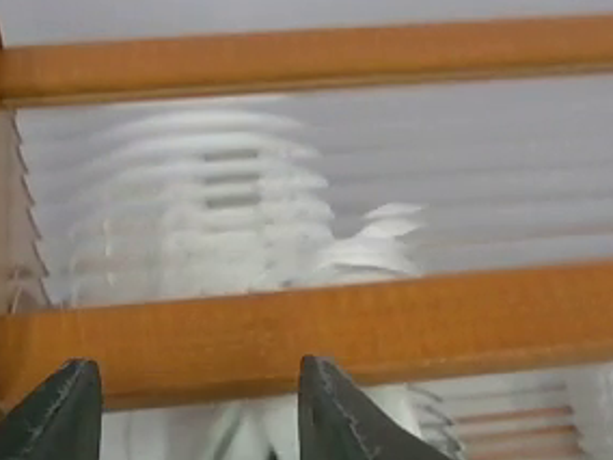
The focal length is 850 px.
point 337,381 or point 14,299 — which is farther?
point 14,299

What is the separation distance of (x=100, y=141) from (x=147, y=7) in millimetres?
169

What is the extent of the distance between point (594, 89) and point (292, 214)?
0.096 meters

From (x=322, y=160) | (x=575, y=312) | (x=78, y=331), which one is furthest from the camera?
(x=322, y=160)

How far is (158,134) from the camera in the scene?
0.695 feet

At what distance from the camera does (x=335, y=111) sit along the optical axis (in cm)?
22.4

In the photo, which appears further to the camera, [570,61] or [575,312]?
[570,61]

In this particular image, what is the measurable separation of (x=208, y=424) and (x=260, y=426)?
11mm

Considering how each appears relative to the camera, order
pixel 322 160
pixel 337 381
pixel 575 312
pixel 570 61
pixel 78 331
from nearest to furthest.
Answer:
pixel 337 381
pixel 78 331
pixel 575 312
pixel 322 160
pixel 570 61

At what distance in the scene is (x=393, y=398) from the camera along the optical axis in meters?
0.187

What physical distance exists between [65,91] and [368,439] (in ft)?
0.453

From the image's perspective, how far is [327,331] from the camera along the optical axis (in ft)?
0.554

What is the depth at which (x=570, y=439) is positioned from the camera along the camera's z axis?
46.4 centimetres

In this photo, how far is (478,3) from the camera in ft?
1.239

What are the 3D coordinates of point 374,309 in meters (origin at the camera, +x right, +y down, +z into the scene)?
(0.013, 0.016, 0.173)

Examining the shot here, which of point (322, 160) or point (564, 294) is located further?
point (322, 160)

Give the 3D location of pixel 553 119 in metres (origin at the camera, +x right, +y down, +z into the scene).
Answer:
(0.065, -0.029, 0.239)

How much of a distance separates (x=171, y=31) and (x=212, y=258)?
0.675ft

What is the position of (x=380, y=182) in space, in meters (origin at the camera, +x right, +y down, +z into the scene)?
(0.018, -0.012, 0.219)

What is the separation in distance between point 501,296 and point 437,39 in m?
0.085

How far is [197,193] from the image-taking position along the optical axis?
0.673 ft

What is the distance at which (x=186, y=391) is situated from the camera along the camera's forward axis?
0.159 metres

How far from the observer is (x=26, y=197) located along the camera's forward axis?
208 millimetres
